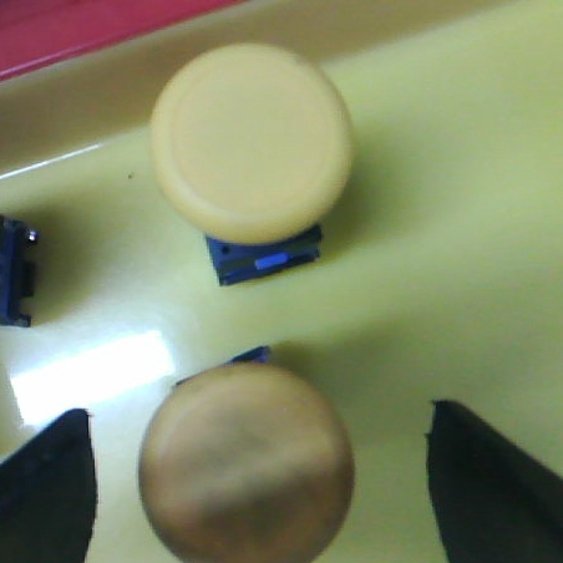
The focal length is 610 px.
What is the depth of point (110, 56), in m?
0.165
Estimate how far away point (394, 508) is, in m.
0.181
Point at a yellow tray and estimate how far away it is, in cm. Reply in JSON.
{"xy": [486, 277], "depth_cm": 18.9}
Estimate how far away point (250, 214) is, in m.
0.114
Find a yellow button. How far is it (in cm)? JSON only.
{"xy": [252, 136], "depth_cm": 11.4}
